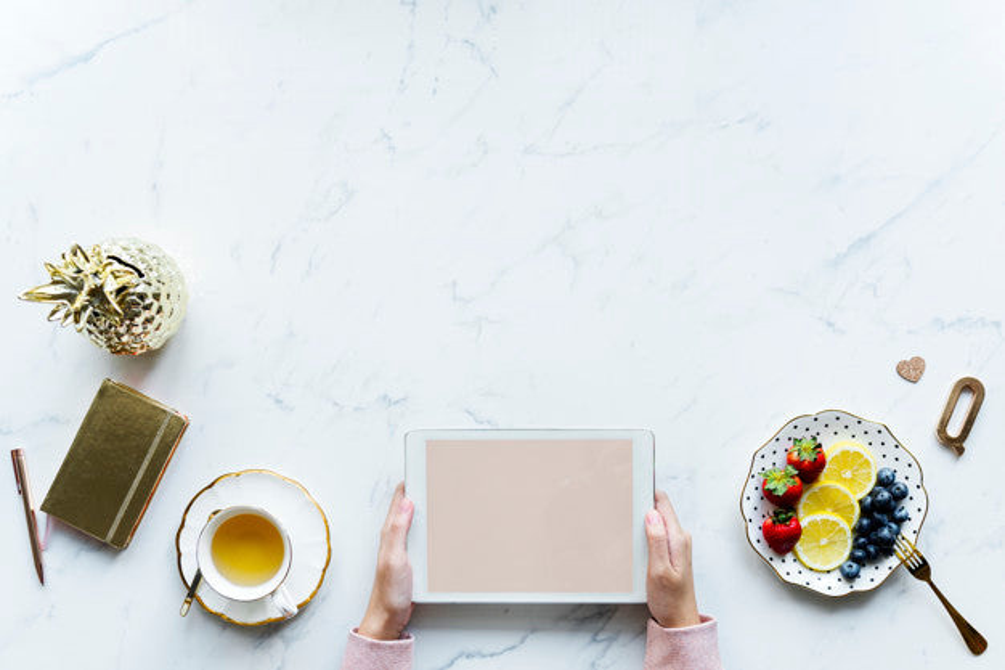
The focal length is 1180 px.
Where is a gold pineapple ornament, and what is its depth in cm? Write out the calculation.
Pixel: (116, 294)
Opposite edges: (24, 291), (183, 304)
Apparent span = sqrt((183 - 24)^2 + (304 - 291)^2) = 160 px
Real span ≈ 14.8 cm
Distance = focal length * real span / apparent span = 1180 * 14.8 / 160 = 109.2 cm
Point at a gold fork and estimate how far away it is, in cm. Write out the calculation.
Pixel: (925, 576)
Opposite edges: (898, 537), (983, 653)
Apparent span = sqrt((983 - 898)^2 + (653 - 537)^2) = 144 px
Real span ≈ 13.8 cm
Distance = focal length * real span / apparent span = 1180 * 13.8 / 144 = 113.1 cm
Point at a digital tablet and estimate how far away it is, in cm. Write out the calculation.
Pixel: (530, 516)
Opposite edges: (415, 516), (652, 503)
Apparent span = sqrt((652 - 415)^2 + (516 - 503)^2) = 237 px
Real span ≈ 22.7 cm
Distance = focal length * real span / apparent span = 1180 * 22.7 / 237 = 113.0 cm
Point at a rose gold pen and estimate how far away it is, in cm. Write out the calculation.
Pixel: (28, 508)
Opposite edges: (16, 449), (42, 582)
Apparent span = sqrt((42 - 16)^2 + (582 - 449)^2) = 136 px
Real span ≈ 13.5 cm
Distance = focal length * real span / apparent span = 1180 * 13.5 / 136 = 117.1 cm
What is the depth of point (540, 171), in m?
1.157
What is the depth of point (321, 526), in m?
1.150
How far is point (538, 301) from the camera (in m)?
1.158
